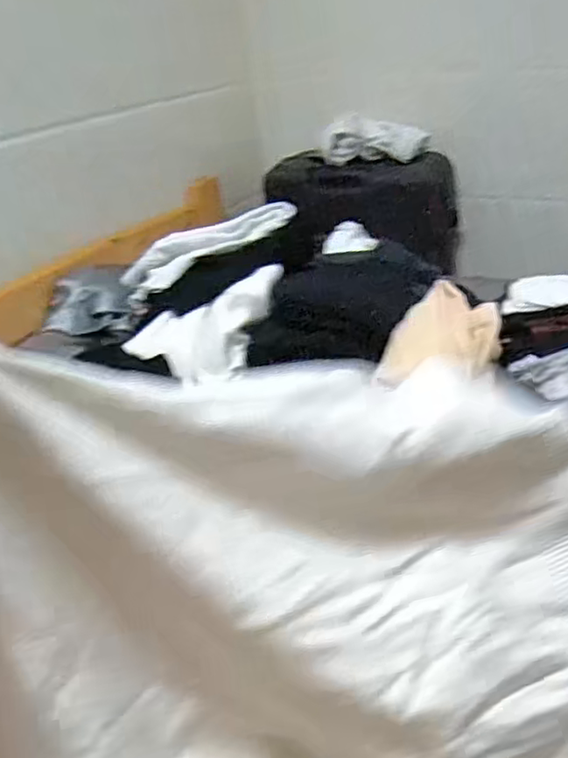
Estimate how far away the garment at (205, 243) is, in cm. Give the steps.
Edges: (123, 284), (282, 202)
Actual size ≈ 31.8 cm
Size in the image = √((282 − 123)² + (284 − 202)²) = 179 px
Focal length ≈ 640 px
Distance from the camera = focal length × actual size / size in the image = 640 × 31.8 / 179 = 113.7 cm
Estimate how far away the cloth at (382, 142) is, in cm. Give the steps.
Edges: (322, 139), (430, 137)
Actual size ≈ 26.6 cm
Size in the image = √((430 − 322)² + (139 − 137)²) = 108 px
Distance from the camera = focal length × actual size / size in the image = 640 × 26.6 / 108 = 157.6 cm
